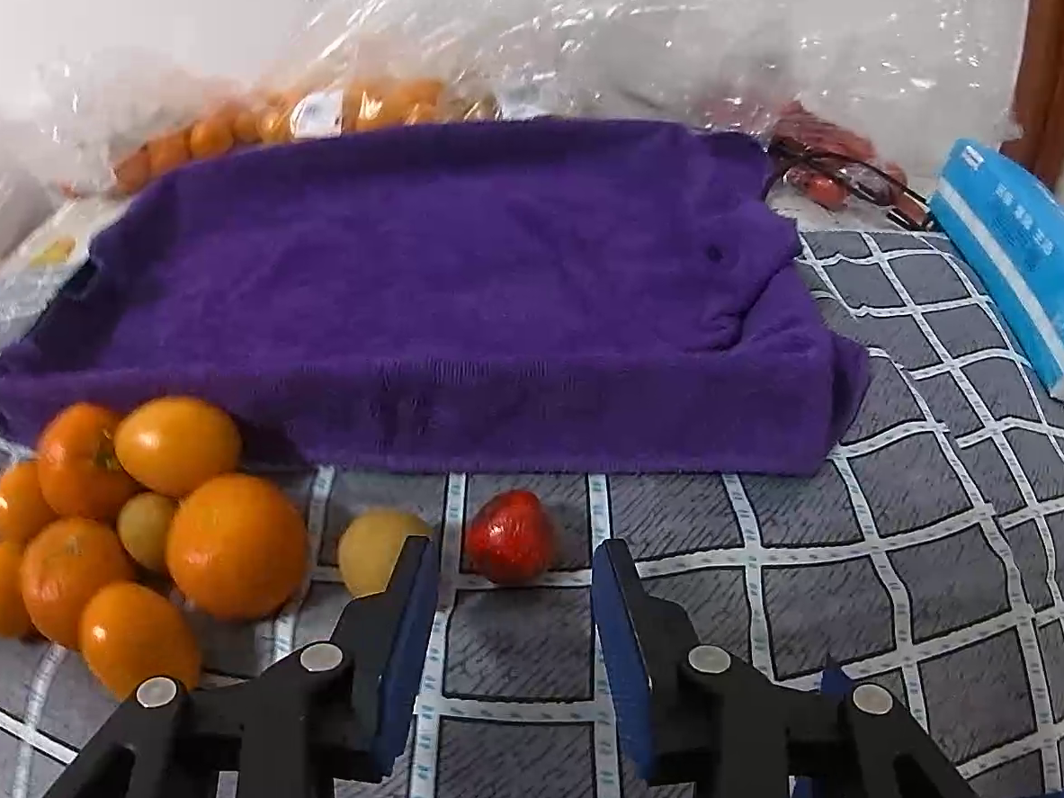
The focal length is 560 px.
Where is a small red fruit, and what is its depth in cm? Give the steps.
Location: (512, 533)
Endpoints: (468, 560), (550, 520)
Apparent size = sqrt((550 - 468)^2 + (560 - 520)^2) = 91 px
Real size: about 2.3 cm
Distance from the camera = focal length * real size / apparent size = 560 * 2.3 / 91 = 14.2 cm
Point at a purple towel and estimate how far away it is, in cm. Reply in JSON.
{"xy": [522, 293], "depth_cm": 22.0}
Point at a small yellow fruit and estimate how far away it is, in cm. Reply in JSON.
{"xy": [371, 541], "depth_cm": 13.1}
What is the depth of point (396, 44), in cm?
34.2
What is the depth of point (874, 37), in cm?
30.3
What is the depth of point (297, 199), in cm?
29.3
